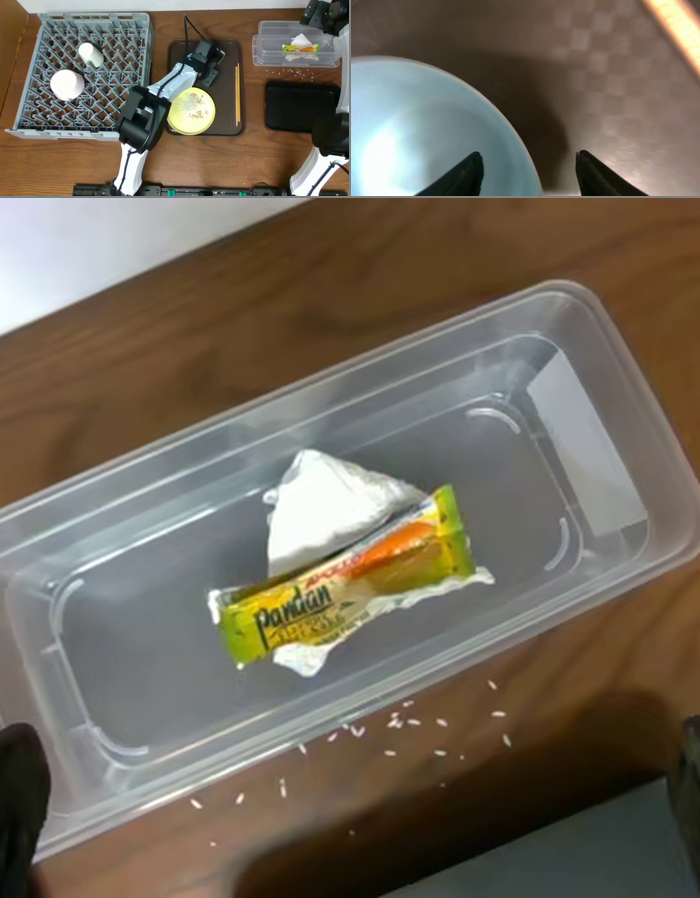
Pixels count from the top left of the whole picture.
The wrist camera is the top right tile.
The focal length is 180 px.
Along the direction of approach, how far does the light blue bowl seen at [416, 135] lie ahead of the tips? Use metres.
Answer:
approx. 0.014 m
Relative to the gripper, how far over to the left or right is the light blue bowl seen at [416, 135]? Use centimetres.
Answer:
6.6 cm left
